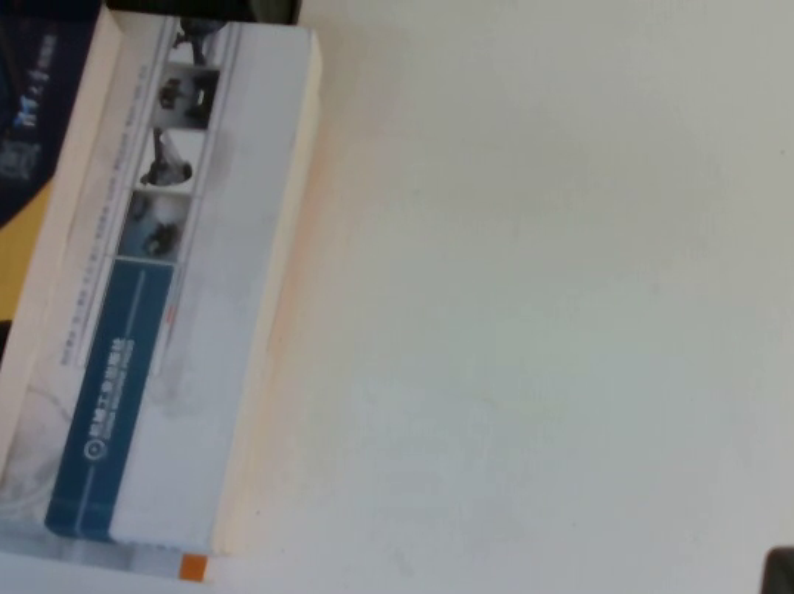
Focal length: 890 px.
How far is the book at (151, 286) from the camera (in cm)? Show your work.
True size ≈ 7.1 cm
Edges: (62, 268), (273, 312)
Apparent size = √((273 − 62)² + (312 − 268)²) = 216 px
Distance = focal length × true size / apparent size = 890 × 7.1 / 216 = 29.3 cm
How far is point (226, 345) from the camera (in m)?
0.298
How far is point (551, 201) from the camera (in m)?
0.368
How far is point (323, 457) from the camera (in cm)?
33.8
